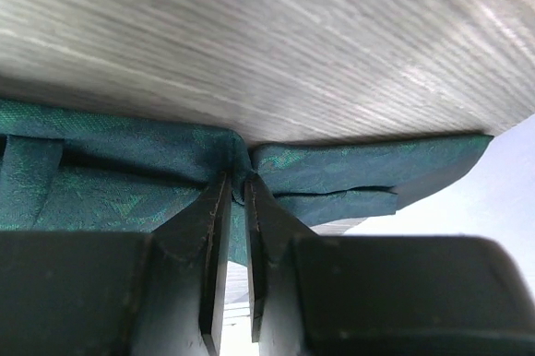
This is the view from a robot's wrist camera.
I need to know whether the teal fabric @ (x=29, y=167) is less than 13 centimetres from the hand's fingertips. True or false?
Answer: true
